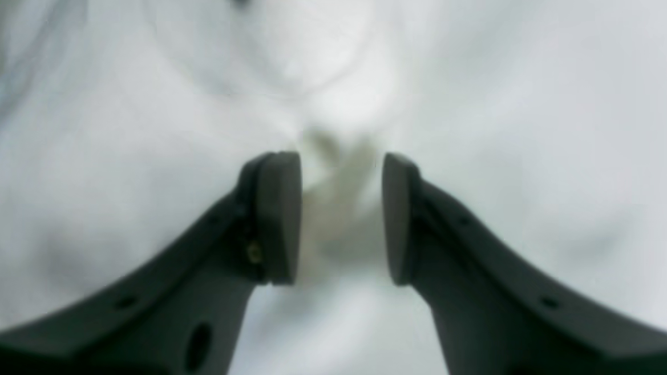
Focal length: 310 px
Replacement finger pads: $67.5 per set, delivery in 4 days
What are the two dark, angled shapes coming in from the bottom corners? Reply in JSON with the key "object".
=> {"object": "gripper fingers"}
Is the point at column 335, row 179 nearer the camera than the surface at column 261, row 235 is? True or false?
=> False.
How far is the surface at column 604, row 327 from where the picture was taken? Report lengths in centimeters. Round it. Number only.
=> 5
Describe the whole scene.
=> Two dark gripper fingers reach in from the bottom corners, with an open gap between them. Behind them is a whitish, out-of-focus surface that looks like rumpled cloth, with faint greyish and greenish-beige patches. Thin, curved grey lines and a small dark spot show near the top left.
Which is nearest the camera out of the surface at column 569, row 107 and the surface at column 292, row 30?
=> surface at column 569, row 107
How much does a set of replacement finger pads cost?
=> A set costs $67.5.
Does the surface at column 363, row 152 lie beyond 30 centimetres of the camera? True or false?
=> False.
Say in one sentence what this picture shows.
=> A blurry close-up shows two dark gripper fingers in front of a pale, whitish surface that looks like soft fabric.
